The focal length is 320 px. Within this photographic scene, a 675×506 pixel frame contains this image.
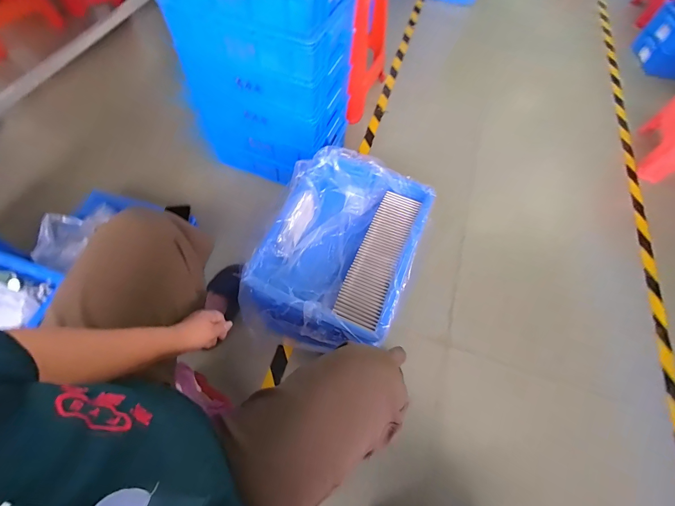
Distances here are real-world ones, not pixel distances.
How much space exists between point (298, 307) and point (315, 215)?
29.5cm

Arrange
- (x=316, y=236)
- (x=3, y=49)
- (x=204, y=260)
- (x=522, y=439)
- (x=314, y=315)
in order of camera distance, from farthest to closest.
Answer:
(x=3, y=49) > (x=522, y=439) > (x=316, y=236) > (x=204, y=260) > (x=314, y=315)

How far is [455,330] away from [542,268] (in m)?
0.444

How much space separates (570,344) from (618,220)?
1.511 ft

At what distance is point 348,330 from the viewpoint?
60.3 centimetres

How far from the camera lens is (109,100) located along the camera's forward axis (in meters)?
1.384

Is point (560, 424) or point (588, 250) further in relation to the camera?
point (588, 250)

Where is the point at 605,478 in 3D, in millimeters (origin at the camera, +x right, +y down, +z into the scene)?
(784, 660, 942)

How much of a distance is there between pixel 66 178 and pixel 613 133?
2052 mm

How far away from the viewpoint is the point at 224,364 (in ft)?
2.778

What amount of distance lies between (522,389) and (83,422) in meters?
1.312

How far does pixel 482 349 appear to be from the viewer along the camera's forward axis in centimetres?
133.0

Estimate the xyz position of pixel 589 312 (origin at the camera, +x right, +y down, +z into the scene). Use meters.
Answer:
(0.847, 0.199, 1.083)

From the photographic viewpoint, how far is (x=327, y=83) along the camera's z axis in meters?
0.858

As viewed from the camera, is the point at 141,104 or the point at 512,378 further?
the point at 141,104

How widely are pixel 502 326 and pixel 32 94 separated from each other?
2.010m

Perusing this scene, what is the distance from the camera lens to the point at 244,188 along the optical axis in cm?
107.6

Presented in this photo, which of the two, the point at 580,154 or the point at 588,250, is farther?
the point at 580,154

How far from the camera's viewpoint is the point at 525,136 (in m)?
1.552

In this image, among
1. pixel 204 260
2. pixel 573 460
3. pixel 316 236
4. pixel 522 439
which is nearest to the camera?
pixel 204 260

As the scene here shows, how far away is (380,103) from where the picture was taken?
4.453 feet

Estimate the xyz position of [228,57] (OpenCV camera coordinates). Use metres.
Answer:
(-0.271, -0.486, 0.801)

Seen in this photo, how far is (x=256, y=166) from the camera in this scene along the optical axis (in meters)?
1.107
